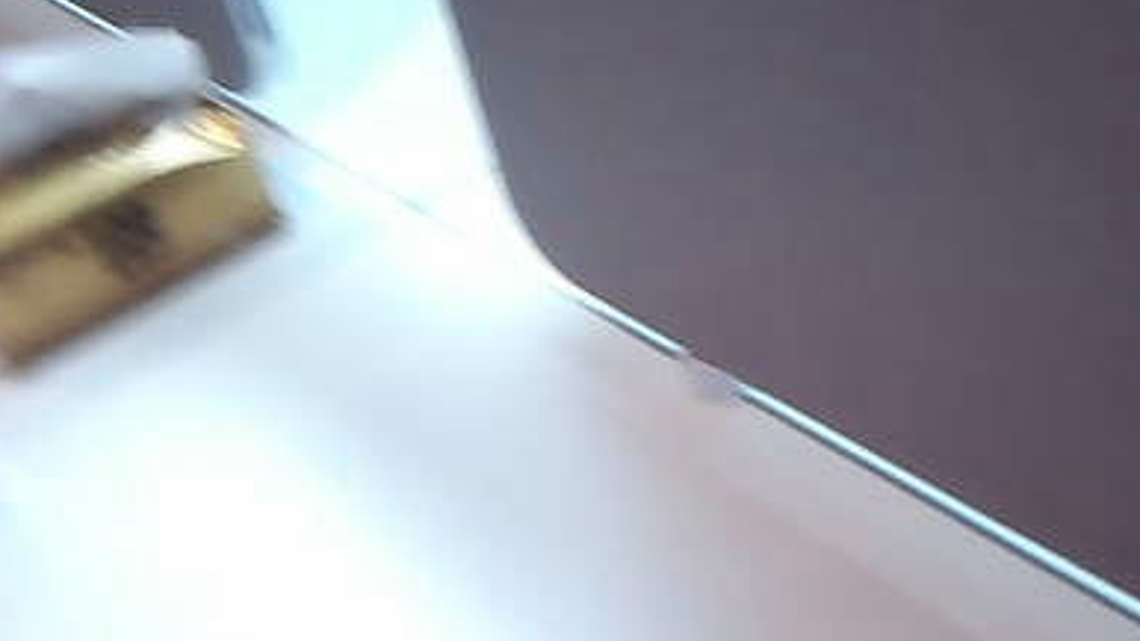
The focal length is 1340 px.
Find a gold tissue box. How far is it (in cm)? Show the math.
Location: (104, 220)
Edge pixels: (62, 146), (127, 301)
Size in the image = √((127 - 62)² + (301 - 146)²) = 168 px
True size ≈ 6.9 cm
Depth = focal length · true size / size in the image = 1340 · 6.9 / 168 = 55.0 cm
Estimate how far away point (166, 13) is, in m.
0.69
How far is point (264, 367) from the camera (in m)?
0.54
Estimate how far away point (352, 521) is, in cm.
46.4
